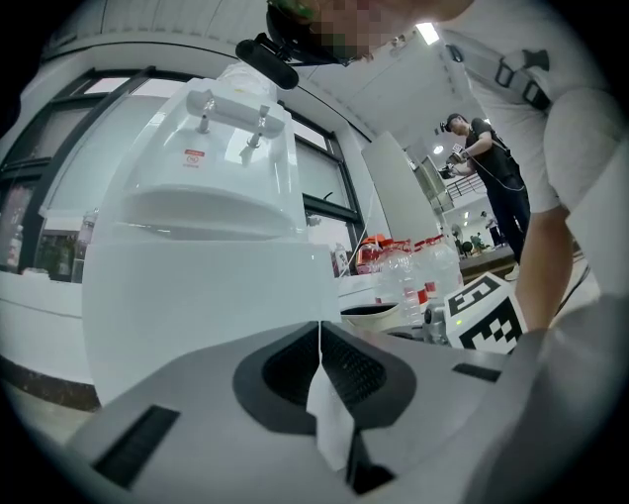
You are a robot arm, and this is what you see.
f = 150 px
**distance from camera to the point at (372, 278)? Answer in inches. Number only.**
29.4

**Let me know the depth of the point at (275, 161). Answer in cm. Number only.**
28.8

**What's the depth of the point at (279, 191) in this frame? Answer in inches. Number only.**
10.4

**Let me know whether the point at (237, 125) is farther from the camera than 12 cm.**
Yes

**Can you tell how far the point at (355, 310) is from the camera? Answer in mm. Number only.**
631

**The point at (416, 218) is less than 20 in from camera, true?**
No

